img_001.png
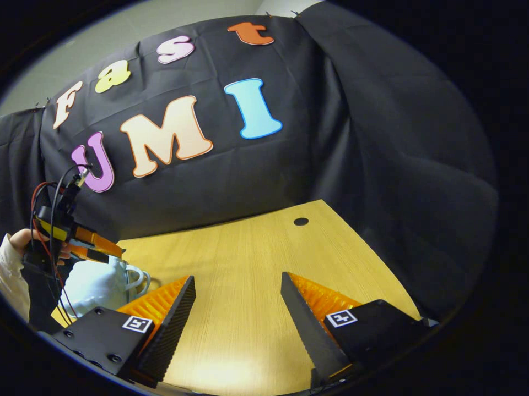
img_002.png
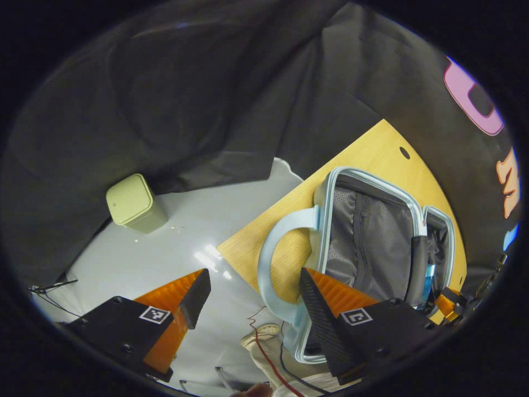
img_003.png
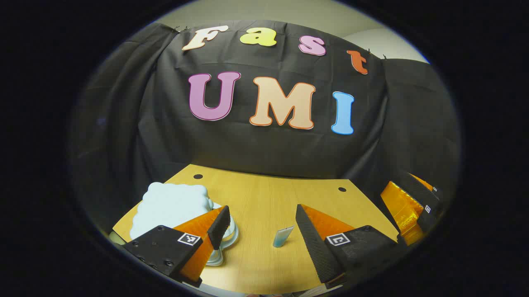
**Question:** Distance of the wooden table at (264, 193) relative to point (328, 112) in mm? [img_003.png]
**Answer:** 602 millimeters

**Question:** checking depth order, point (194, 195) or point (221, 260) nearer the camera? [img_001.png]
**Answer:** Point (221, 260)

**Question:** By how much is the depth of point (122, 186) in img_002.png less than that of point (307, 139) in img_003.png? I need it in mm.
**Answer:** 243 millimeters

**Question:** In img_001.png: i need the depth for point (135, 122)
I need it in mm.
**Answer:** 531 millimeters

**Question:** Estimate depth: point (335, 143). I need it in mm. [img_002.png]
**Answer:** 767 millimeters

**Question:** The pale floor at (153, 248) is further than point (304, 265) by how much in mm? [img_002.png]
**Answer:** 460 millimeters

